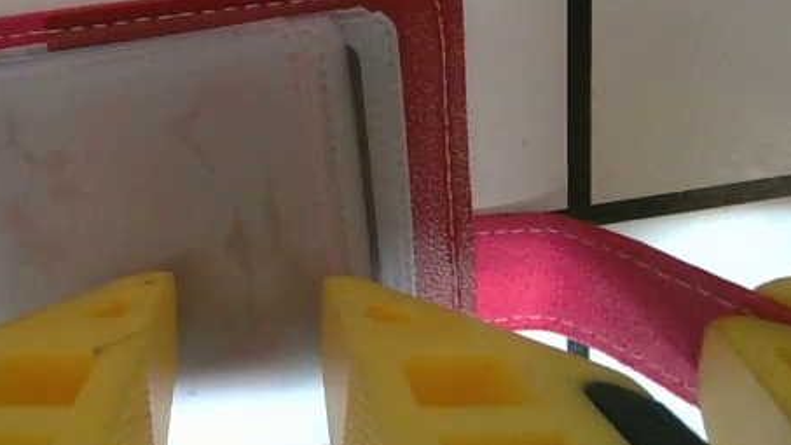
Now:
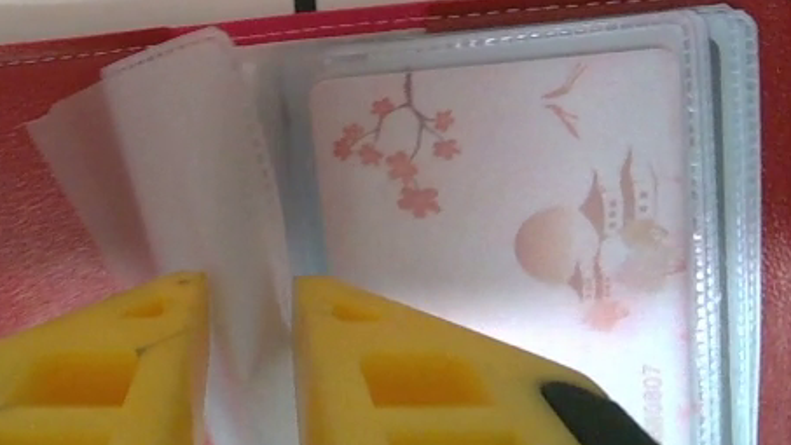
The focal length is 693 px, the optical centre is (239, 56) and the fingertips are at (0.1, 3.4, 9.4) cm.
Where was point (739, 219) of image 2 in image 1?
[391, 228]
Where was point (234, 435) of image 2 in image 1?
out of view
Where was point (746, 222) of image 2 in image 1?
[399, 230]
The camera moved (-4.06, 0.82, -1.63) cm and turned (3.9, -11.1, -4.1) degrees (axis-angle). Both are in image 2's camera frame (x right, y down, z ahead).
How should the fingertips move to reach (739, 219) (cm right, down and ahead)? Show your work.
Same point in image 1: (391, 228)
Lens distortion: small
Corrected for the turn = (391, 228) rotated by (-3.9, 11.1, 4.1) degrees = (529, 308)
Shift in x = 529 - 739 = -210 px
Pixels from centre = 529 - 239 = 290 px
Depth = (focal length · move right - pixels from centre · move ahead) / shift = (693 · (-4.06) - 290 · (-1.63)) / (-210) = (-2813.58 - (-472.7)) / (-210) = -2340.88 / (-210) = 11.1 cm
Right of the camera = (x - centre x) · depth / focal length = (739 - 239) · 11.1 / 693 = 8.0 cm
Down from the camera = (y - centre y) · depth / focal length = (219 - 56) · 11.1 / 693 = 2.6 cm
From the fingertips = (right, down, depth) - fingertips = (8.0, 2.6, 11.1) - (0.1, 3.4, 9.4) = (7.9, -0.8, 1.7) cm
If I closed now, would that point be between the fingertips? no
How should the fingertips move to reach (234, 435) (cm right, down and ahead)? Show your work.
Same point in image 1: out of view, so can't triangulate
Depth by eye ≈ 10.5 cm
Right of the camera = (x - centre x) · depth / focal length = (234 - 239) · 10.5 / 693 = -0.1 cm
Down from the camera = (y - centre y) · depth / focal length = (435 - 56) · 10.5 / 693 = 5.7 cm
From the fingertips = (right, down, depth) - fingertips = (-0.1, 5.7, 10.5) - (0.1, 3.4, 9.4) = (-0.2, 2.3, 1.1) cm
If I closed now, would that point be between the fingertips? no
